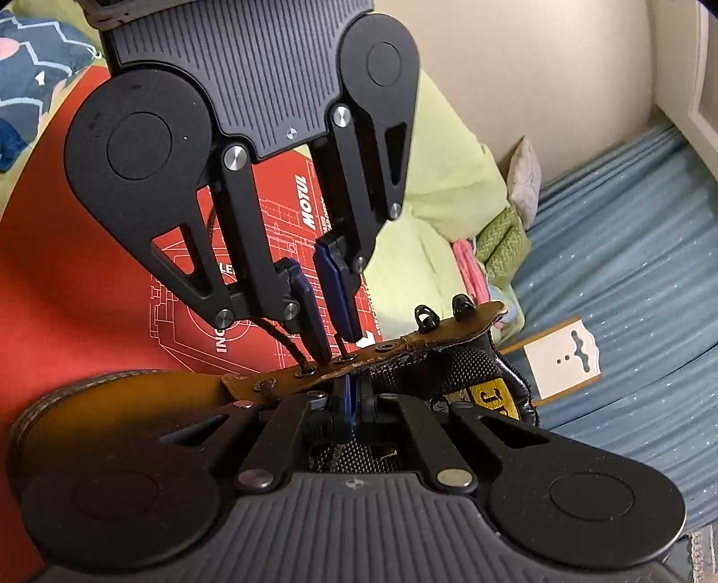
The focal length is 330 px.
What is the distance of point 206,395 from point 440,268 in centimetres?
146.3

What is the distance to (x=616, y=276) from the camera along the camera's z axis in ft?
5.619

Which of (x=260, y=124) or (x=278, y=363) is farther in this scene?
(x=278, y=363)

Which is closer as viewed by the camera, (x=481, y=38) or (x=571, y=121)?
(x=481, y=38)

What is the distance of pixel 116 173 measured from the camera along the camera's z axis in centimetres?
6.1

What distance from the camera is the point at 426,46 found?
1.065 metres

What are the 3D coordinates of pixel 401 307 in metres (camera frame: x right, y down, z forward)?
(0.143, 0.009, 1.058)

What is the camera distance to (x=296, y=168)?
0.396 meters

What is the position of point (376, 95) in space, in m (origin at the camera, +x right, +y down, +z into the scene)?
(0.007, -0.069, 0.095)

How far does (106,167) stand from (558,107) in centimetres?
214.7

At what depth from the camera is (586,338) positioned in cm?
151.7

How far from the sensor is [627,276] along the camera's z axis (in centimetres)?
166.9

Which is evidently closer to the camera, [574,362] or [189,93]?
[189,93]

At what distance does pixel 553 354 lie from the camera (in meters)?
1.607

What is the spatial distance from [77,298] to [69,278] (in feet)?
0.050

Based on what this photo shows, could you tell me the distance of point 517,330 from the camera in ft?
6.628

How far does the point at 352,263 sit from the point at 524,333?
88.04 inches

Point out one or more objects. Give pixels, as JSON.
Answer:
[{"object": "red mat", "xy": [67, 268]}]
